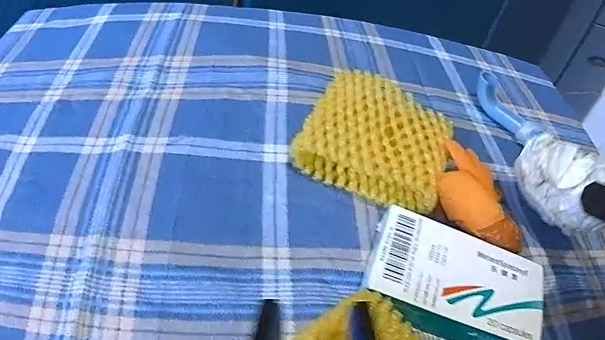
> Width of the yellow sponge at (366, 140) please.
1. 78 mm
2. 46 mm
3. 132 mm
1.
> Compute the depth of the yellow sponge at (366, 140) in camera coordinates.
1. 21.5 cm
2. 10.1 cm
1.
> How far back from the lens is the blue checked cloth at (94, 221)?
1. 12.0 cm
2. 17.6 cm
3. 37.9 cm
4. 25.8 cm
2.
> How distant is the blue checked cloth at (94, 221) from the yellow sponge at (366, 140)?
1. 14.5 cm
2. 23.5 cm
1.
